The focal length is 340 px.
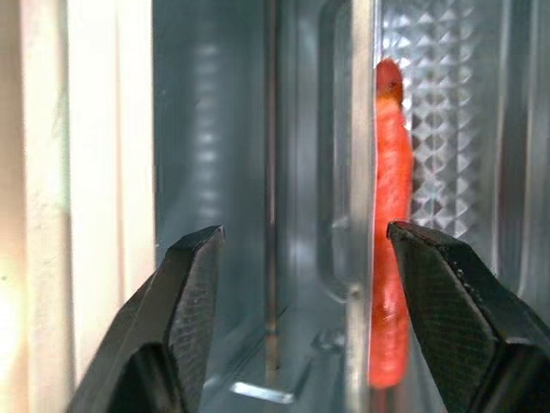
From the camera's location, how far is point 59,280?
3.45 inches

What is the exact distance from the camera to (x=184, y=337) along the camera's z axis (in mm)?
67

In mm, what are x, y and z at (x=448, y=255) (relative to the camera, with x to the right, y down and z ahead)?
(38, 11, 72)

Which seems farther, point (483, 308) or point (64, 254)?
point (64, 254)

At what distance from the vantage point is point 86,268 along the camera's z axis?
0.285 ft

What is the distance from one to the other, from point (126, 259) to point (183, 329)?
32 mm

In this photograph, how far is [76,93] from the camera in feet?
0.295

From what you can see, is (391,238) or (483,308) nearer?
(483,308)

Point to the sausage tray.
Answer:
(361, 215)

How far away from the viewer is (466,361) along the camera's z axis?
64 mm

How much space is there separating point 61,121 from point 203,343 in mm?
68

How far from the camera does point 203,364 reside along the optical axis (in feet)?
0.251

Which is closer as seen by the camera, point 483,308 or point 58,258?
point 483,308

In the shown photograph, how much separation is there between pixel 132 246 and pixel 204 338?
0.031m

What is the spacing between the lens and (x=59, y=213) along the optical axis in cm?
8.8

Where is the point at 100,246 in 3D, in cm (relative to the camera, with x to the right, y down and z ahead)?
(-4.5, 1.1, 8.8)

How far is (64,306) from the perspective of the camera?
8.8 cm
